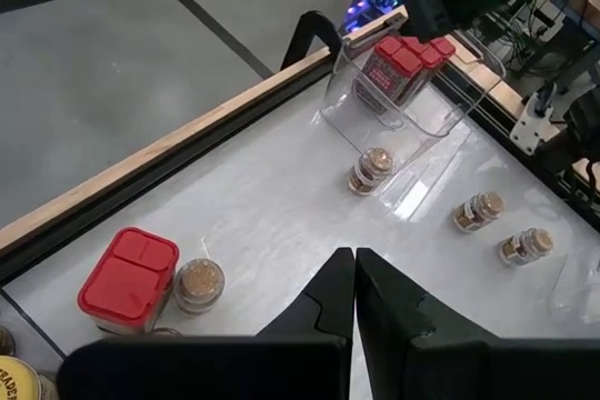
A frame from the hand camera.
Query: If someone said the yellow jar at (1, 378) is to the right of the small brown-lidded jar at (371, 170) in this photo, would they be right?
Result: No
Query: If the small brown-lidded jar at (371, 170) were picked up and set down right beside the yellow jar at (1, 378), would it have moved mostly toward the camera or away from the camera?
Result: Toward the camera
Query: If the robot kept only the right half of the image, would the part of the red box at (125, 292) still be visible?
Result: No
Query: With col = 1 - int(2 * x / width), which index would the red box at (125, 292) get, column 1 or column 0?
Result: Column 1
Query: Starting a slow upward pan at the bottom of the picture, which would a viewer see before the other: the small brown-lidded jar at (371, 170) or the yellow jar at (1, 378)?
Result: The yellow jar
